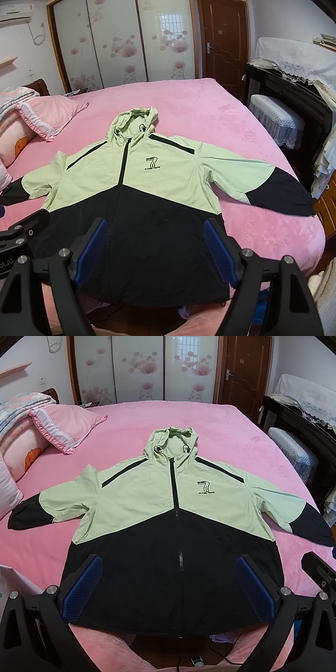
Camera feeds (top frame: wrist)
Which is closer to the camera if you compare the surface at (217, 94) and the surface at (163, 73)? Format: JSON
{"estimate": "surface at (217, 94)"}
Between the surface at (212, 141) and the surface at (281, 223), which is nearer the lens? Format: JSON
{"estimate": "surface at (281, 223)"}
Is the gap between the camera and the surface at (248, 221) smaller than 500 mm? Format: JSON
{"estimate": true}
